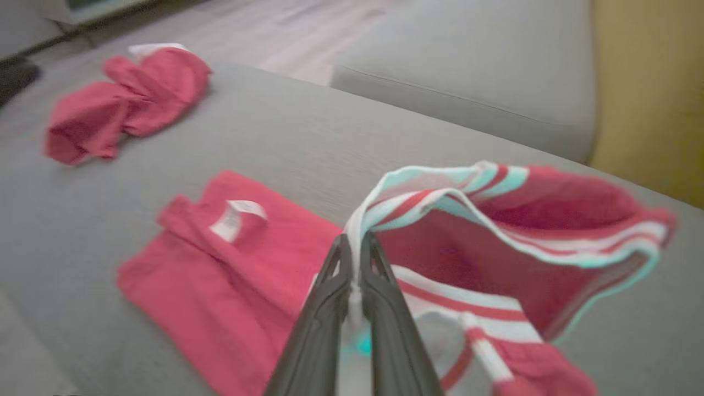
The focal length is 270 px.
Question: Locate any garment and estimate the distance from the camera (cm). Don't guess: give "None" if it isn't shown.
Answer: (220, 275), 23.2 centimetres

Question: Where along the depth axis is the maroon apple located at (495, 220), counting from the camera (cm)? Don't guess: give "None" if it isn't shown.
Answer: None

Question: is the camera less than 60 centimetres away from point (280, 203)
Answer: Yes.

